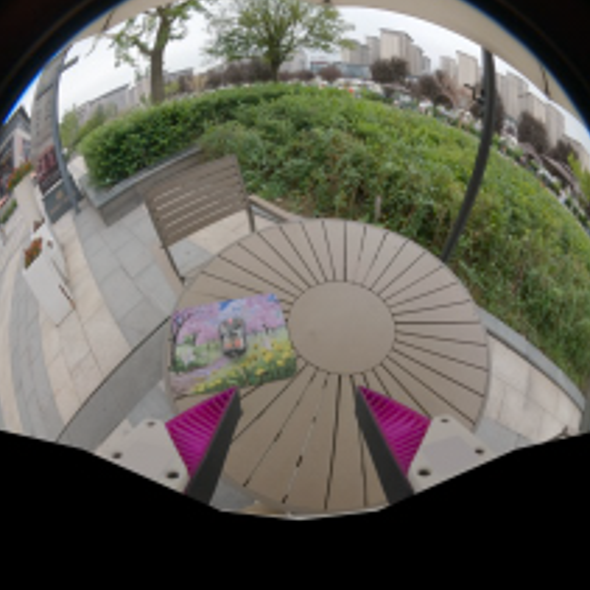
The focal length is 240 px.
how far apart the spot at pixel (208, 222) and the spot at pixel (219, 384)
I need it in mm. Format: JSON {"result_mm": 880}
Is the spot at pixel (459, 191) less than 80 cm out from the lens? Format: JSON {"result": false}
